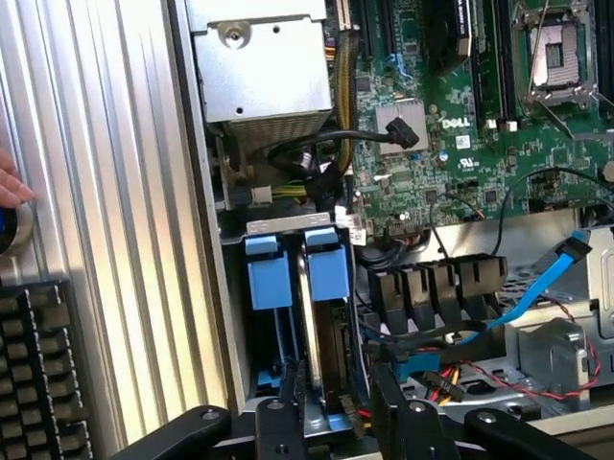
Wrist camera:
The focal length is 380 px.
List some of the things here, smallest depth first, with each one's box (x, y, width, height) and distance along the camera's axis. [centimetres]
1. black cable connector: [227, 186, 26, 20]; 21.1 cm
2. black cable connector: [555, 237, 37, 27]; 24.1 cm
3. black cable connector: [386, 117, 34, 33]; 26.7 cm
4. metal CPU socket: [530, 23, 51, 68]; 34.9 cm
5. green motherboard: [353, 0, 261, 235]; 35.0 cm

